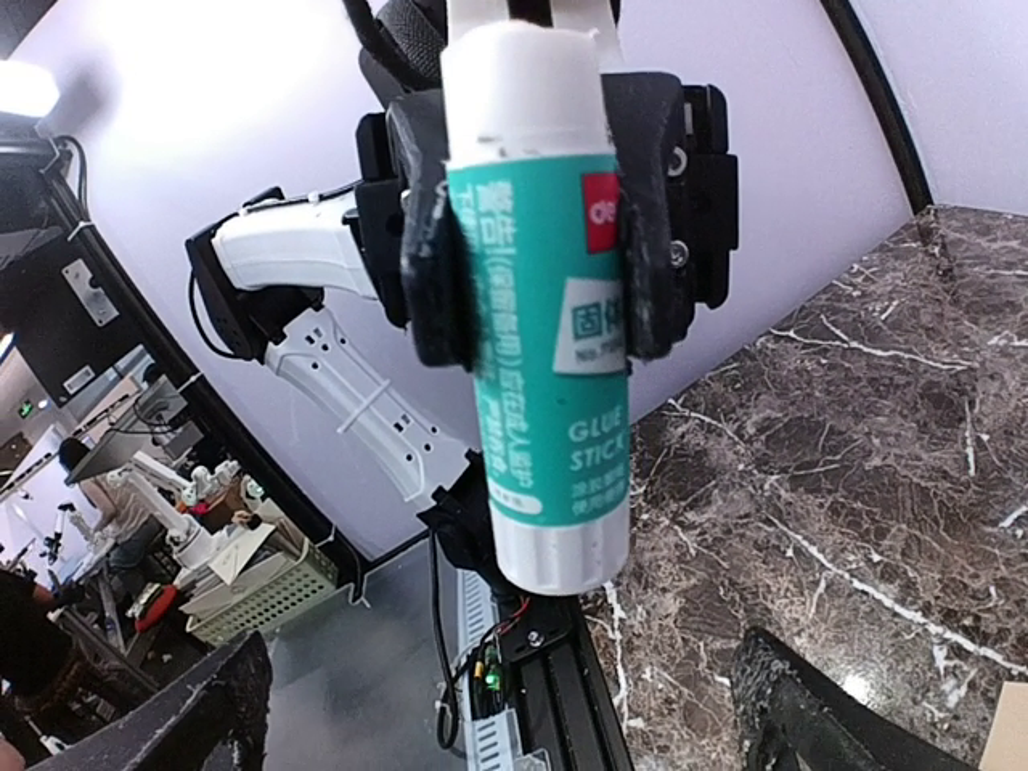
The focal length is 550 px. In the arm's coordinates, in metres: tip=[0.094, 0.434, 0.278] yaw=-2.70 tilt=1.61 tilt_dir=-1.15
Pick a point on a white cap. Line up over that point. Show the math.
White cap: at (522, 87)
Spot straight below the gripper: below the picture
Gap right in the picture ≈ 0.052 m
Gap up in the picture ≈ 0.002 m
Picture right, in the arm's axes = (cos(yaw), sin(yaw)) = (cos(-2.70), sin(-2.70)) = (-0.904, -0.427)
Picture up, in the arm's axes = (-sin(yaw), cos(yaw)) = (0.427, -0.904)
Move = gap right * picture right + gap up * picture up = 0.052 * (-0.904, -0.427) + 0.002 * (0.427, -0.904) = (-0.046, -0.024) m
New position = tip + move = (0.094, 0.434) + (-0.046, -0.024) = (0.048, 0.410) m
Distance to move = sqrt((-0.046)^2 + (-0.024)^2) = 0.052 m
Already lined up (within 0.02 m)? 0.052 >= 0.02, so no
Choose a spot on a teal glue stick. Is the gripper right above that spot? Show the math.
Teal glue stick: at (534, 167)
Spot straight below the gripper: below the picture
Gap right in the picture ≈ 0.047 m
Gap up in the picture ≈ 0.000 m
Picture right, in the arm's axes = (cos(yaw), sin(yaw)) = (cos(-2.70), sin(-2.70)) = (-0.904, -0.427)
Picture up, in the arm's axes = (-sin(yaw), cos(yaw)) = (0.427, -0.904)
Move = gap right * picture right + gap up * picture up = 0.047 * (-0.904, -0.427) + 0.000 * (0.427, -0.904) = (-0.042, -0.020) m
New position = tip + move = (0.094, 0.434) + (-0.042, -0.020) = (0.052, 0.414) m
Distance to move = sqrt((-0.042)^2 + (-0.020)^2) = 0.047 m
Lined up (within 0.02 m)? 0.047 >= 0.02, so no
